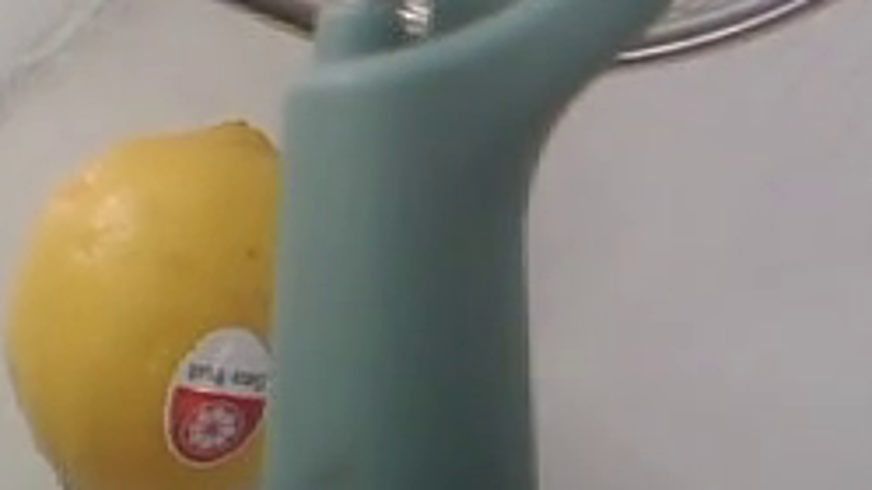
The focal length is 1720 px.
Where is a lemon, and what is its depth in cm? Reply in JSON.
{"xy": [145, 281], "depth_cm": 27.7}
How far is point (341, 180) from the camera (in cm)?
11.5
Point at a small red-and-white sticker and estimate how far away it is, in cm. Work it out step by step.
Position in the image: (222, 386)
Edges: (211, 464), (224, 329)
Span in pixels = √((224 - 211)² + (464 - 329)²) = 136 px
True span ≈ 2.3 cm
Depth = focal length × true span / span in pixels = 1720 × 2.3 / 136 = 29.1 cm
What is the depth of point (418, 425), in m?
0.110
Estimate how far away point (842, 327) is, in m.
0.325
